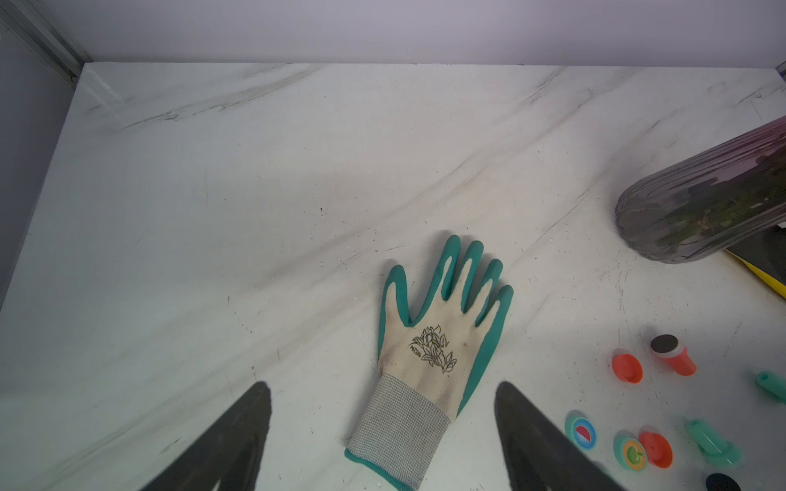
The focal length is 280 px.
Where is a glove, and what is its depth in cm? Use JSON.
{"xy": [435, 352], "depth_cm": 26.8}
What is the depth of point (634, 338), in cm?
30.2
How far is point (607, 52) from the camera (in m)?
0.45
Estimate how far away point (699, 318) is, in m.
0.32
